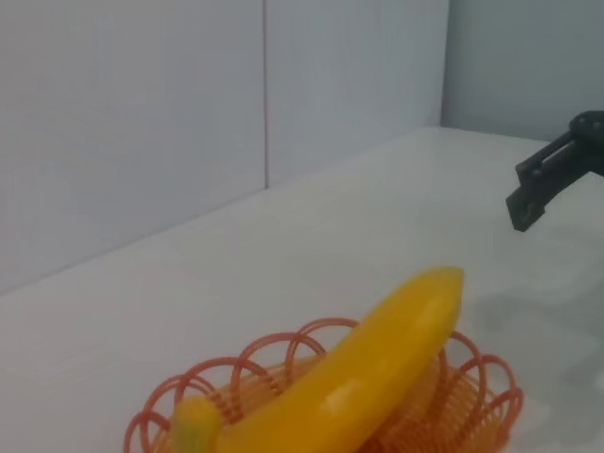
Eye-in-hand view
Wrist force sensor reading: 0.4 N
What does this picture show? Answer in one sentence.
A yellow banana-shaped object rests in an orange-brown woven basket on a white surface, with a dark mechanical part reaching in from the right.
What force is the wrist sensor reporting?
0.4 N
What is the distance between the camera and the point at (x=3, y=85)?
18.7 in
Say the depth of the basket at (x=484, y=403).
14.9 in
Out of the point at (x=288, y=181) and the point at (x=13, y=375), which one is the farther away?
The point at (x=288, y=181)
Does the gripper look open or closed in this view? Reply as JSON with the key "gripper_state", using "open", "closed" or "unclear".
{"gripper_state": "unclear"}
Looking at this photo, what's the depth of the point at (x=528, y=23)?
35.6 in
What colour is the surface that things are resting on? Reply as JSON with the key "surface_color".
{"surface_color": "white"}
